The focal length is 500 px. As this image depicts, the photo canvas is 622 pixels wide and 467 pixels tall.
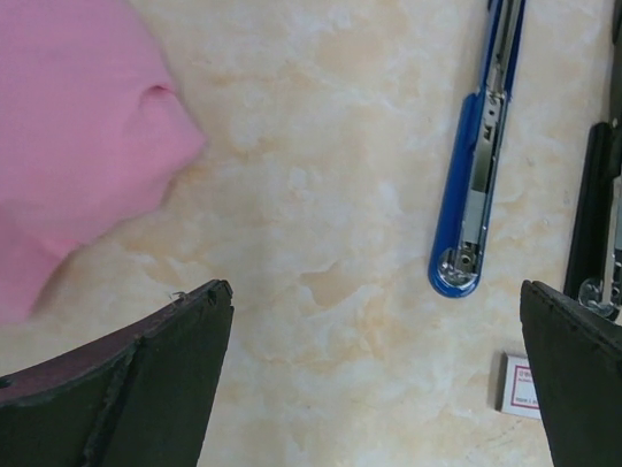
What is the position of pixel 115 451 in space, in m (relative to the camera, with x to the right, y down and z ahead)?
(-0.033, 0.037, 0.089)

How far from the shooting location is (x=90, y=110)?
300 millimetres

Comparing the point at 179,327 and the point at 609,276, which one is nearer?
the point at 179,327

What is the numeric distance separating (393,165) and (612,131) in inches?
6.44

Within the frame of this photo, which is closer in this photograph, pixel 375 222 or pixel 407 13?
pixel 375 222

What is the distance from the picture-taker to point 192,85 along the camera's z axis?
1.229 feet

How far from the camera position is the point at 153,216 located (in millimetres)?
360

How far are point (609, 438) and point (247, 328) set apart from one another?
27.8 cm

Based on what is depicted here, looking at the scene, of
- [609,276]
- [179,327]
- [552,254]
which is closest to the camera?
[179,327]

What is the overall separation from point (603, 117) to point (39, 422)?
41.0cm

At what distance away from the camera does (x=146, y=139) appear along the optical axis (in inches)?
12.23

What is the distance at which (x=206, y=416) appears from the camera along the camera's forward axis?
132 millimetres

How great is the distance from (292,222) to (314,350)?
0.294 feet

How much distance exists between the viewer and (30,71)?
0.998 ft

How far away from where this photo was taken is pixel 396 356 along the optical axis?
1.111ft

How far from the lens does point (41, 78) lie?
0.303 meters

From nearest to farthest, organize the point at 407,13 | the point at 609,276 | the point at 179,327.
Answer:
the point at 179,327 < the point at 609,276 < the point at 407,13

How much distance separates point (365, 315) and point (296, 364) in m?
0.057

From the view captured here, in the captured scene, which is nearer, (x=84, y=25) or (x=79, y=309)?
(x=84, y=25)

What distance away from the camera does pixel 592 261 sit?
1.085 feet

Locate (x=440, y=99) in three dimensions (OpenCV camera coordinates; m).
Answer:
(0.099, -0.102, 0.368)

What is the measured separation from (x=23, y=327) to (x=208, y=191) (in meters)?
0.148

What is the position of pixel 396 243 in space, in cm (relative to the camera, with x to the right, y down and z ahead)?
(6.1, 0.7, 35.1)
